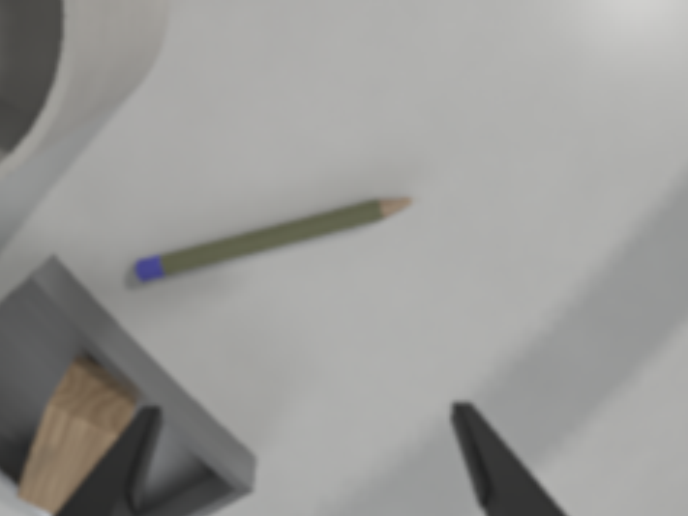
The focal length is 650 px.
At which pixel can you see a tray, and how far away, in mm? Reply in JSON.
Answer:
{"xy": [27, 375], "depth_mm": 240}

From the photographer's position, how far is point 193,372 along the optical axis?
0.805 feet

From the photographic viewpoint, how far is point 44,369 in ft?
0.785

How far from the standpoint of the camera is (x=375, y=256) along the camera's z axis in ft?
0.755

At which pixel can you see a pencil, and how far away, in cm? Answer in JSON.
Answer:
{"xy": [268, 239], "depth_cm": 21.7}

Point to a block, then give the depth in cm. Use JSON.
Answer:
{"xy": [74, 433], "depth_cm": 20.9}

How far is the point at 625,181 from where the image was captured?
0.737ft

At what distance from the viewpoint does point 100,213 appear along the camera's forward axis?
8.58 inches

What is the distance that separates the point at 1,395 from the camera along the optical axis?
24.4cm

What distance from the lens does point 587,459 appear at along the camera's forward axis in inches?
10.89

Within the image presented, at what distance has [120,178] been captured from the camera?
0.700ft
